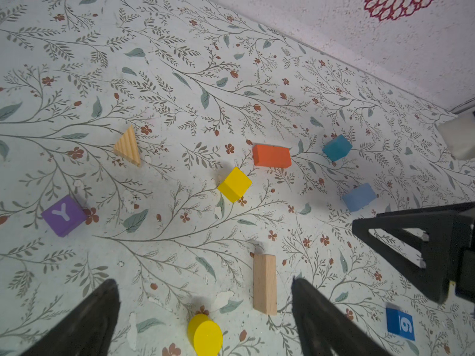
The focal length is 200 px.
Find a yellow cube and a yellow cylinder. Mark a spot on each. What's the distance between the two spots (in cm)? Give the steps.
Yellow cube: at (236, 183), depth ≈ 26.5 cm
Yellow cylinder: at (204, 333), depth ≈ 19.7 cm
Offset across the image ≈ 14.1 cm
Depth offset = 26.5 − 19.7 = 6.8 cm
Total distance = √(offset across the image² + depth offset²) = √(14.1² + 6.8²) = 15.7 cm
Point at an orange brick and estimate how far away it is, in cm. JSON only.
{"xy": [270, 156], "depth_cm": 31.6}
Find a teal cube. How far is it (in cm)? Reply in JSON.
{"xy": [337, 149], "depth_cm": 35.4}
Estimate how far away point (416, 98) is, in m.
0.560
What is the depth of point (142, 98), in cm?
30.1
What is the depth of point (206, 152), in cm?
30.2
